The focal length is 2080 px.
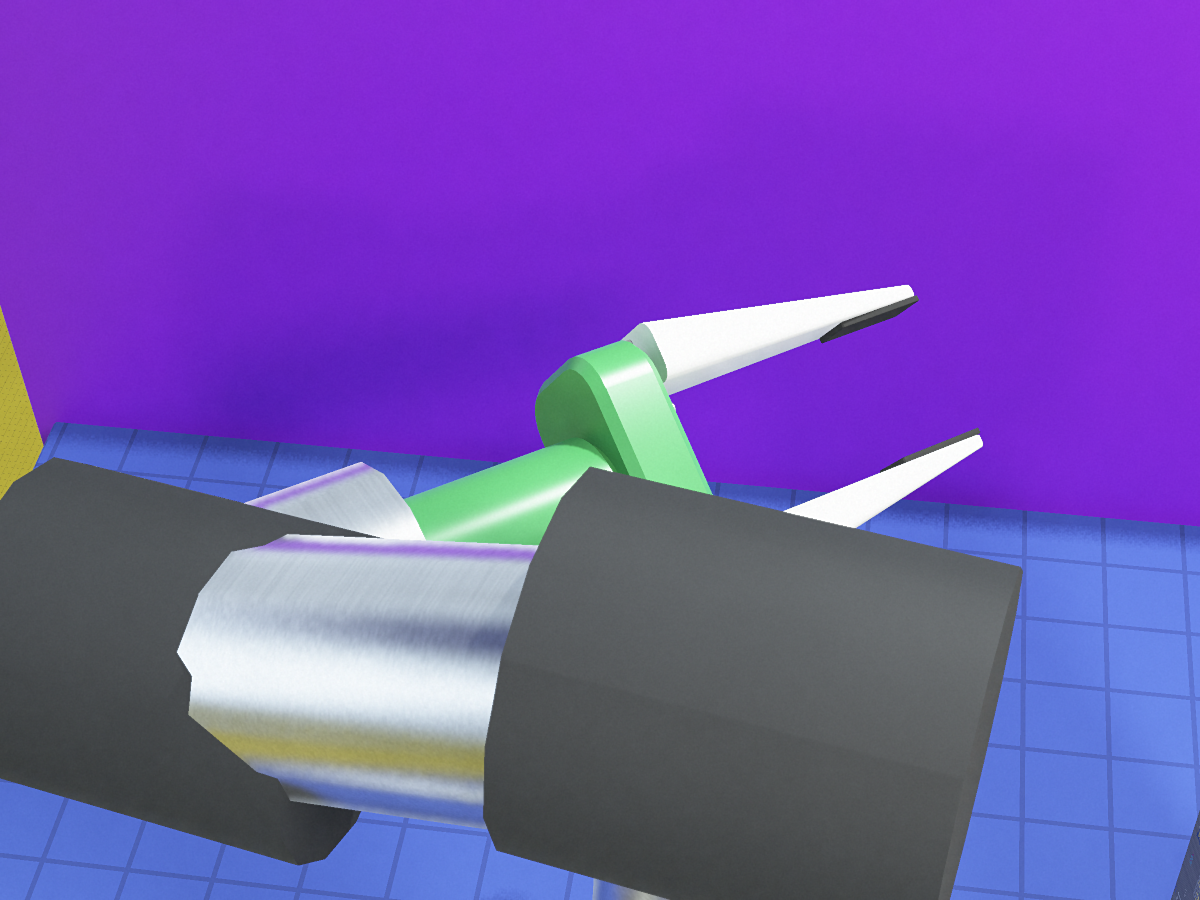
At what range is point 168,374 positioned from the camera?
111.3cm

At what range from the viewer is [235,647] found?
56.0 cm

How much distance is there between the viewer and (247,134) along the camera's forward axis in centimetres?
98.5

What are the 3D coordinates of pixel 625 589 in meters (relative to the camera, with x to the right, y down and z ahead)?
(0.006, 0.032, 0.473)

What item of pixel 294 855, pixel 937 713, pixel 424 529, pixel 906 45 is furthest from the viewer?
pixel 906 45

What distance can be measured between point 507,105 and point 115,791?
0.450 metres

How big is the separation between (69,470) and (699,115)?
409 mm

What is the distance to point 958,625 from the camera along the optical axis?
18.25 inches

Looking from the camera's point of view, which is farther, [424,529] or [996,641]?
[424,529]

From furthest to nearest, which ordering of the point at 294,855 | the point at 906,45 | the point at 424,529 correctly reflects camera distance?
the point at 906,45, the point at 424,529, the point at 294,855

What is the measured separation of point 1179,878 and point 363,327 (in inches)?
18.96

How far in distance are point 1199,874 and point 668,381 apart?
31.2 centimetres

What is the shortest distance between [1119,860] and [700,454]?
0.988 feet

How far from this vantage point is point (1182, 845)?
0.947 m

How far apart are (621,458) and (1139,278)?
0.400 metres

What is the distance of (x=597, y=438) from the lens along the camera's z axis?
67.4cm

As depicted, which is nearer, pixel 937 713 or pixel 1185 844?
pixel 937 713

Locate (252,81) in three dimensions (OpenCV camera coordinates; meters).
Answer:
(-0.161, -0.170, 0.962)

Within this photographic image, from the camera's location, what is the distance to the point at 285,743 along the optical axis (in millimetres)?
553

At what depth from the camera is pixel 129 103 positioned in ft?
3.223

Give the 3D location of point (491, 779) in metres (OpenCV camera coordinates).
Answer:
(-0.025, 0.076, 0.481)

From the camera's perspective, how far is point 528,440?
1.109m
